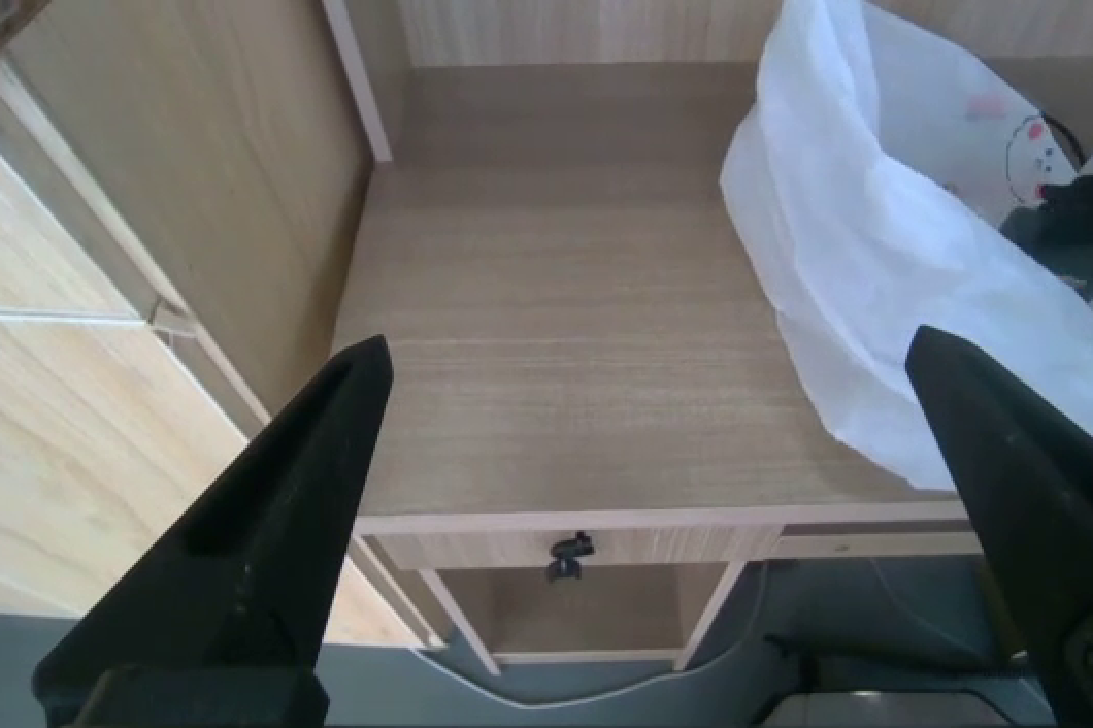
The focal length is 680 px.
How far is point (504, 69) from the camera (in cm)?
66.2
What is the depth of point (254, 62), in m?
0.416
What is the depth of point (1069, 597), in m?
0.086
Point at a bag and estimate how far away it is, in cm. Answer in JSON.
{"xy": [846, 110], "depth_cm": 39.7}
